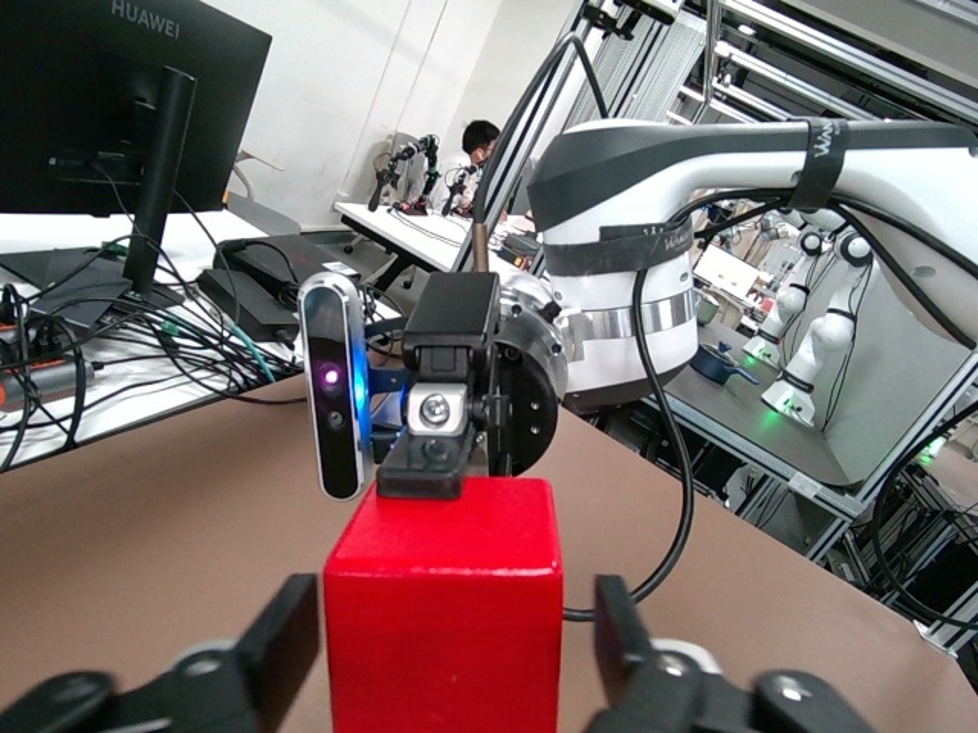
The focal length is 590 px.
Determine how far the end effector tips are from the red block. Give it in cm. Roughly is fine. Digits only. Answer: 3
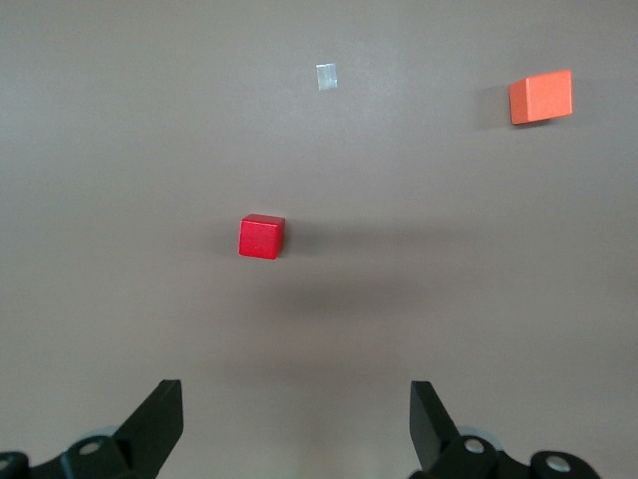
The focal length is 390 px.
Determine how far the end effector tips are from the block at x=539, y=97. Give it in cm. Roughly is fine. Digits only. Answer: 45
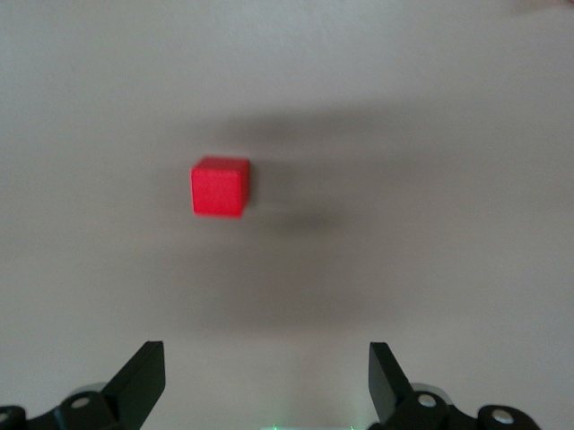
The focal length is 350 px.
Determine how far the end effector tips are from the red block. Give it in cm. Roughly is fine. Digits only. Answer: 20
